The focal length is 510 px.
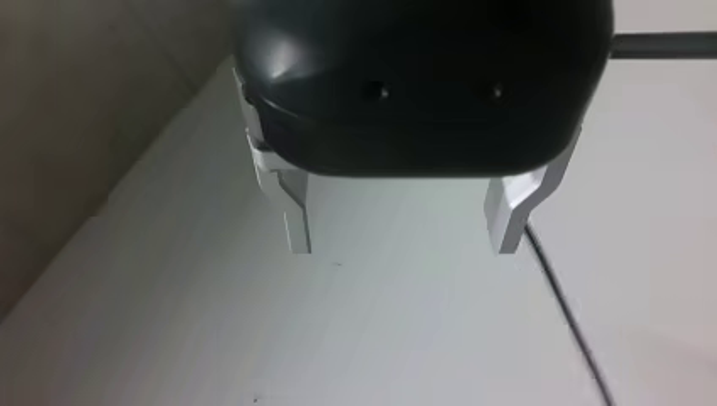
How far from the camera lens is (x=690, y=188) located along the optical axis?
485 millimetres

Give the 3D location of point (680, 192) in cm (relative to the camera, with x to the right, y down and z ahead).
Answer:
(29.8, -2.5, 48.6)

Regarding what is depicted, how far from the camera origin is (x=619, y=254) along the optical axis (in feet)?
1.522

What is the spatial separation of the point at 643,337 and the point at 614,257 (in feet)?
0.257

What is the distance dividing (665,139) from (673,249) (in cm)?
13.1

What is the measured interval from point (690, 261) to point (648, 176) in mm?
98

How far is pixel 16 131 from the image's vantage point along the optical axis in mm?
1050

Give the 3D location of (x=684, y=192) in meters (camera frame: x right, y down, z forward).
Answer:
(0.300, -0.025, 0.485)

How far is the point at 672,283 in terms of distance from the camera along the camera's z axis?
0.434 metres

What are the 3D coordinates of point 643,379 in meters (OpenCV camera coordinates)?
(0.212, 0.122, 0.392)

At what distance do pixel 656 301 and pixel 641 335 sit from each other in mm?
35

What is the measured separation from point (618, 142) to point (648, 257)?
13.9 centimetres

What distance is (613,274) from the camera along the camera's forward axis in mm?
455

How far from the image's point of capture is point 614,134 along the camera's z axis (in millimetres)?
541

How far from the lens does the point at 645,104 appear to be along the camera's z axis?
552mm

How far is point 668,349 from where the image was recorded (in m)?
0.400

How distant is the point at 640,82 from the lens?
1.881ft

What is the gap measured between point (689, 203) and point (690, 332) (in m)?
0.134
